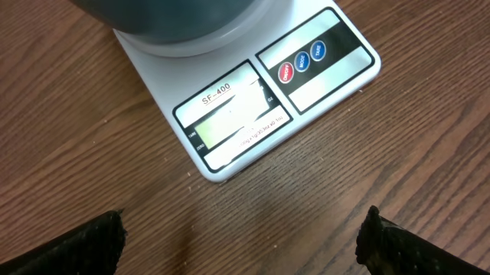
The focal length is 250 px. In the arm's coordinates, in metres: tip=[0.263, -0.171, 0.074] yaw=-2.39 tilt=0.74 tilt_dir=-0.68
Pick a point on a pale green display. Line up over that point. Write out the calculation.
Pale green display: pixel (226, 124)
Going straight down, the gripper lands at: (259, 218)
Error right in the image ~ -0.021 m
Error up in the image ~ 0.064 m
Image right, in the arm's axes = (cos(yaw), sin(yaw)) = (cos(-2.39), sin(-2.39)) = (-0.731, -0.683)
Image up, in the arm's axes = (-sin(yaw), cos(yaw)) = (0.683, -0.731)
Move = error right * image right + error up * image up = -0.021 * (-0.731, -0.683) + 0.064 * (0.683, -0.731) = (0.059, -0.032) m
Target = tip + move = (0.263, -0.171) + (0.059, -0.032) = (0.322, -0.203) m
Distance to move = sqrt(0.059**2 + (-0.032)**2) = 0.067 m
Already lined up (within 0.02 m)? 0.067 >= 0.02, so no
